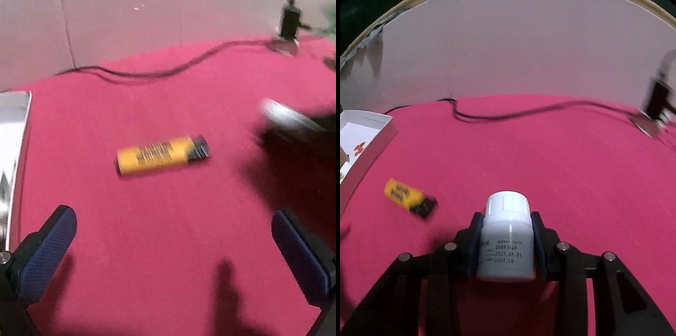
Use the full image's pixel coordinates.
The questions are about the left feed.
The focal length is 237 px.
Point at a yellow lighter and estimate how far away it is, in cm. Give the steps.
Pixel: (162, 155)
Opposite edges: (116, 164), (207, 146)
Size in the image = sqrt((207 - 116)^2 + (164 - 146)^2) = 93 px
Real size: about 8.1 cm
Depth = focal length * real size / size in the image = 237 * 8.1 / 93 = 20.6 cm
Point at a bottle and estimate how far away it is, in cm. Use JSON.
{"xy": [285, 117], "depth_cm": 19.6}
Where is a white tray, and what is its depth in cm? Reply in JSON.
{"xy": [21, 140], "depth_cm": 18.1}
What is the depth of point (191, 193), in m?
0.187
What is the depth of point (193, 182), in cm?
19.6
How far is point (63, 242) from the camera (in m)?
0.095
